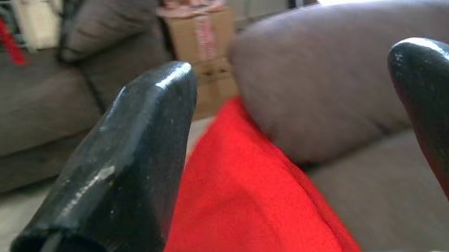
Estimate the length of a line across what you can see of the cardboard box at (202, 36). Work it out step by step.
Physical size ~ 16.1 cm
Endpoints: (199, 15), (206, 59)
Size in the image = sqrt((206 - 199)**2 + (59 - 15)**2) = 45 px
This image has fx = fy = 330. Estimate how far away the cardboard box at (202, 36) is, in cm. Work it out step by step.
Depth = focal length * physical size / size in the image = 330 * 16.1 / 45 = 118.1 cm
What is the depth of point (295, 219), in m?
0.33
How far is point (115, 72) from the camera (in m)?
0.92
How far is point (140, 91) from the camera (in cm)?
7.3
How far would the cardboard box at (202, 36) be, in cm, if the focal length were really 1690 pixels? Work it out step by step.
Depth = focal length * physical size / size in the image = 1690 * 16.1 / 45 = 604.6 cm
